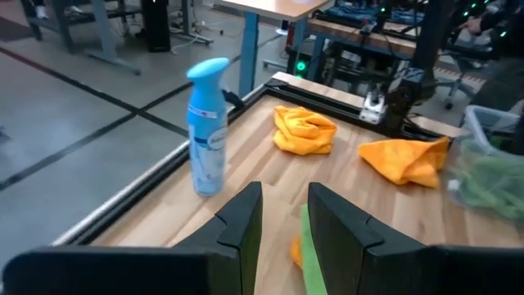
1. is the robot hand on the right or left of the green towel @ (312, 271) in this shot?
left
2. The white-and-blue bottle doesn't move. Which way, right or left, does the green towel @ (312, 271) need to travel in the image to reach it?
left
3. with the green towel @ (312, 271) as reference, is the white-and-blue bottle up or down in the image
up
